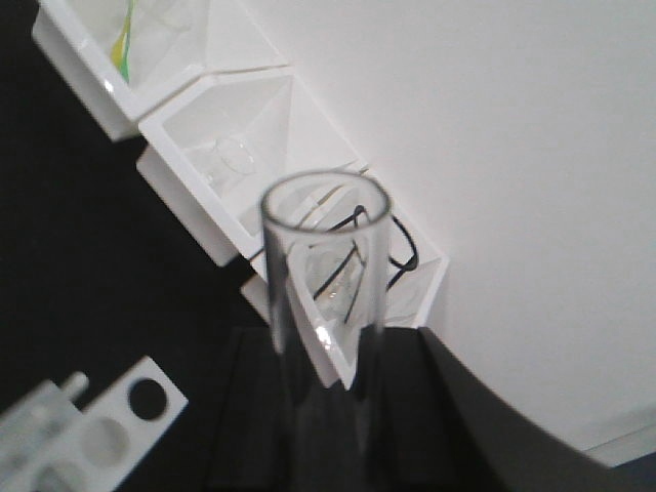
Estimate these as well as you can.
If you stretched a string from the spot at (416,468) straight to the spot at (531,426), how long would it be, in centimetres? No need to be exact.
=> 2 cm
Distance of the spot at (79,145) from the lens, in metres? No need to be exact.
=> 0.48 m
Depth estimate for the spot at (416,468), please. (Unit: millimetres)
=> 74 mm
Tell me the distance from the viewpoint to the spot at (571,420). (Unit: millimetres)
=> 650 mm
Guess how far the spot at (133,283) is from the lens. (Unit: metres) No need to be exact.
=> 0.44 m
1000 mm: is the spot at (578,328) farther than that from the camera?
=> no
